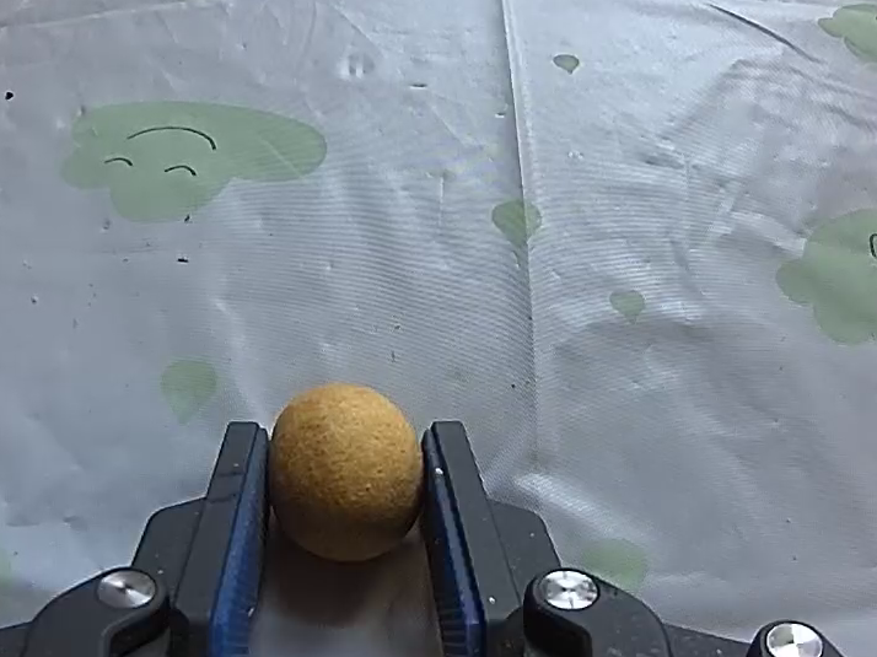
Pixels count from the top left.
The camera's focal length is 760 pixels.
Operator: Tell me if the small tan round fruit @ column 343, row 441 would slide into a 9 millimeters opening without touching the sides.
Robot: no
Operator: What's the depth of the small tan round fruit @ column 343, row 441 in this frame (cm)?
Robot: Around 10.9 centimeters.
